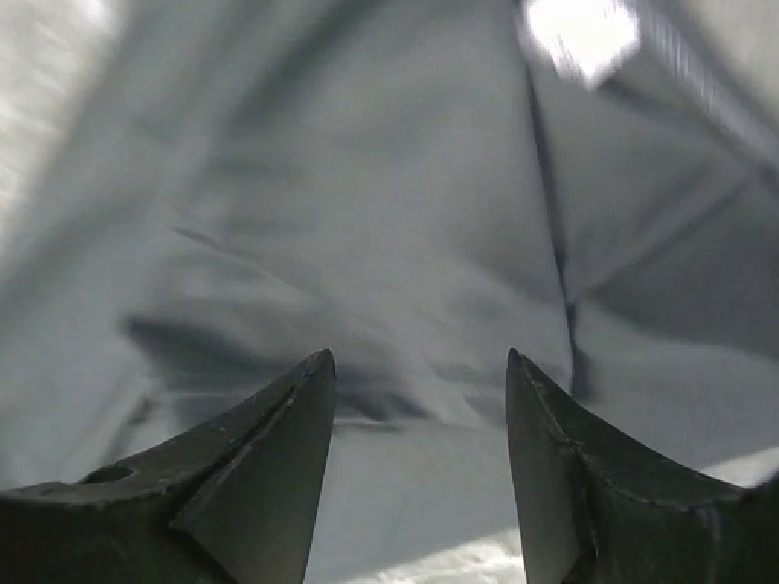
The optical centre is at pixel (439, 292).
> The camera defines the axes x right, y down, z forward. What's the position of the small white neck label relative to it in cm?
[3.6, -6.7, 15.2]
